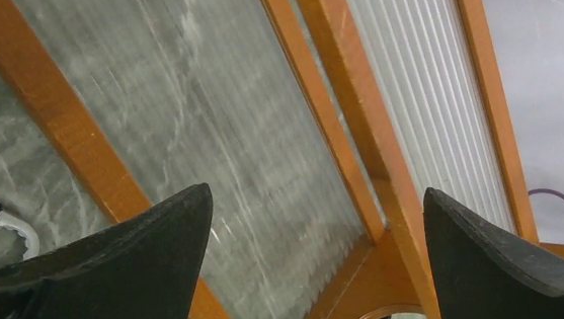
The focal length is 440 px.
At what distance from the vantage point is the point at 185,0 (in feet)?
0.942

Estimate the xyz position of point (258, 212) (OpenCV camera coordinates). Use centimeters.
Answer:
(-1.6, 3.9, 32.8)

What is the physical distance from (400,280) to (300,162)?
12.5 cm

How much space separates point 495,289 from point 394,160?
8.5 cm

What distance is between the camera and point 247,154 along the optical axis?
0.322 meters

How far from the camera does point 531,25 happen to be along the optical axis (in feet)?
1.729

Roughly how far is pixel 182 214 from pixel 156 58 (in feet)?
0.571

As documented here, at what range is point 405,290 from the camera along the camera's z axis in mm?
335

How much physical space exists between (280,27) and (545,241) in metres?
0.697

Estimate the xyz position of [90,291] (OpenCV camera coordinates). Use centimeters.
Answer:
(-3.2, 2.2, 7.9)

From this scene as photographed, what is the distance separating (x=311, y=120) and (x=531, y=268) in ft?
0.988

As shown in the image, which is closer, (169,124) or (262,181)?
(169,124)

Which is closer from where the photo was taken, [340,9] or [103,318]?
[103,318]

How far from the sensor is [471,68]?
231 mm

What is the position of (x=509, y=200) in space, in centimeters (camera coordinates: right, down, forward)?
(15.4, 2.8, 27.9)

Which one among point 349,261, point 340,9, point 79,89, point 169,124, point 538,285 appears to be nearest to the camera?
point 538,285

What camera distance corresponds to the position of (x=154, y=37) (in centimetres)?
27.1

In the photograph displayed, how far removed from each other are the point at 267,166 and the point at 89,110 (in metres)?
0.133

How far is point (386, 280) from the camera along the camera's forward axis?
0.355 metres

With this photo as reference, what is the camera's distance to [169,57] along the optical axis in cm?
27.8

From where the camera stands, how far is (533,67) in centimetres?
56.2

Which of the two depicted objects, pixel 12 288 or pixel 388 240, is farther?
pixel 388 240

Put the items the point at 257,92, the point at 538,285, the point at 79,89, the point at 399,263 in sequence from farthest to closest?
1. the point at 399,263
2. the point at 257,92
3. the point at 79,89
4. the point at 538,285
